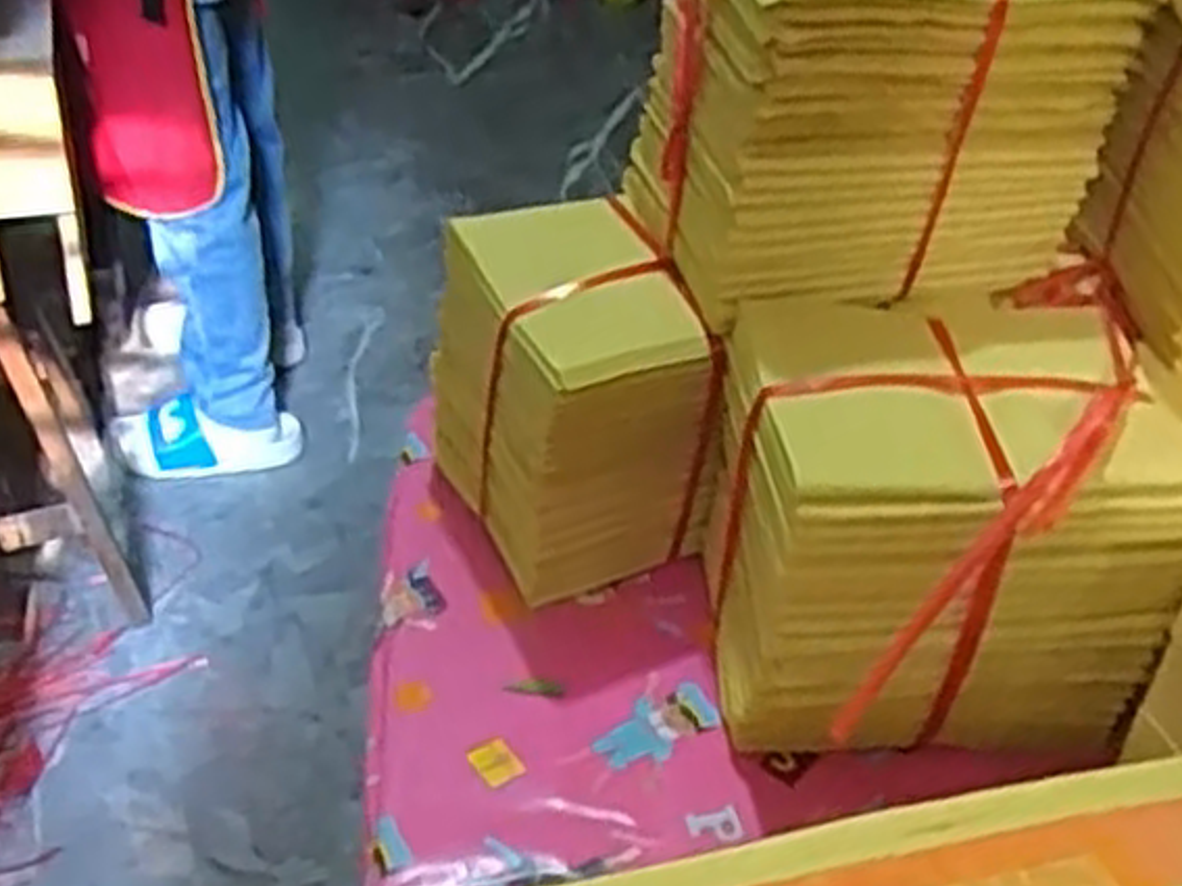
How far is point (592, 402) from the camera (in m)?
0.637
